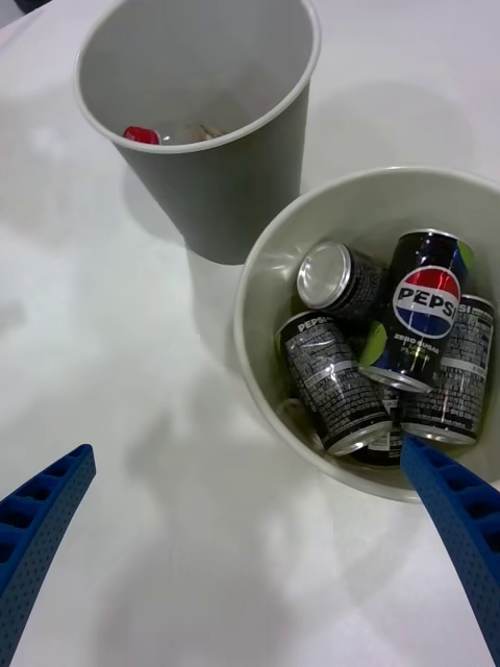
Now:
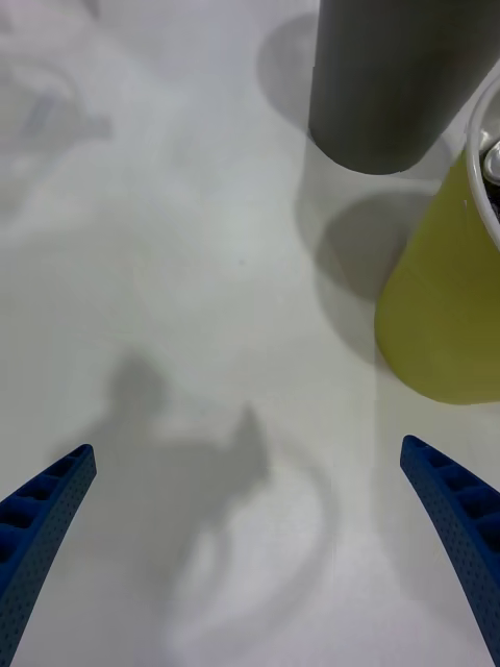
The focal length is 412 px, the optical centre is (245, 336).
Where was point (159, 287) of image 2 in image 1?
[104, 441]
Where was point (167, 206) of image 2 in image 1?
[89, 364]
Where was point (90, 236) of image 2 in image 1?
[34, 416]
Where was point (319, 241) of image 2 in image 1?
[226, 345]
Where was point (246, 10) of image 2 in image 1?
[104, 149]
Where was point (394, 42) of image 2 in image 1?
[198, 192]
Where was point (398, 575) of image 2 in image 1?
[384, 638]
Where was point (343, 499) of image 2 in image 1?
[315, 582]
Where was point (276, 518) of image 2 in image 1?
[261, 620]
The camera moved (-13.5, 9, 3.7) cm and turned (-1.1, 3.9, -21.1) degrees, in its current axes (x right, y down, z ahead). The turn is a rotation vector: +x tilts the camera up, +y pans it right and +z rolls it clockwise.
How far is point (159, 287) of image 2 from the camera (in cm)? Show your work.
In image 1: (104, 441)
Lens distortion: small
With the camera's turn undone = (104, 441) rotated by (1.1, -3.9, 21.1) degrees = (45, 371)
Disparity in x = 45 − 159 = -114 px
Pixels from centre = 45 − 245 = -200 px
Depth = (focal length × move right − pixels from centre × move ahead) / disparity = (412 × (-13.5) − (-200) × 3.7) / (-114) = (-5562 − (-740)) / (-114) = -4822 / (-114) = 42.3 cm
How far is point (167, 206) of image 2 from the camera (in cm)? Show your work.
In image 1: (89, 364)
Lens distortion: small
With the camera's turn undone = (89, 364) rotated by (1.1, -3.9, 21.1) degrees = (58, 292)
Disparity in x = 58 − 167 = -109 px
Pixels from centre = 58 − 245 = -187 px
Depth = (focal length × move right − pixels from centre × move ahead) / disparity = (412 × (-13.5) − (-187) × 3.7) / (-109) = (-5562 − (-691.9)) / (-109) = -4870.1 / (-109) = 44.7 cm
